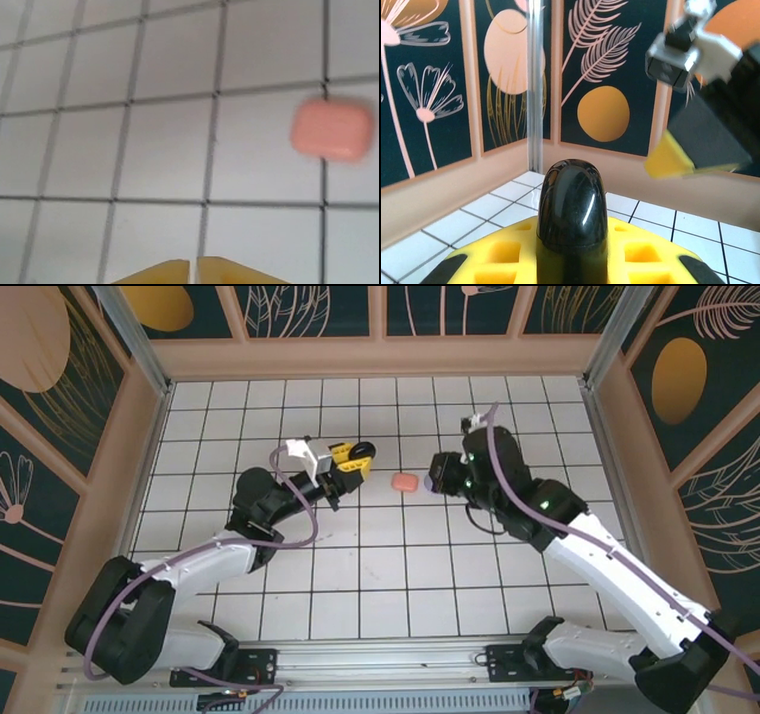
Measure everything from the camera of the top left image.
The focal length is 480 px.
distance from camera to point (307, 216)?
Point (307, 216) sits about 36.4cm away.
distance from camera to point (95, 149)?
Point (95, 149) sits about 49.0cm away.
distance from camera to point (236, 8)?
Point (236, 8) sits about 45.7cm away.
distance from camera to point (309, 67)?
Point (309, 67) sits about 40.0cm away.
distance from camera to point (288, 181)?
Point (288, 181) sits about 37.9cm away.
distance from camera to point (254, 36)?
Point (254, 36) sits about 43.6cm away.
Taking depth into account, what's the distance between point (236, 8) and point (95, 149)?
It's about 20.1cm.
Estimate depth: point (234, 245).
Its depth is about 38.6cm.
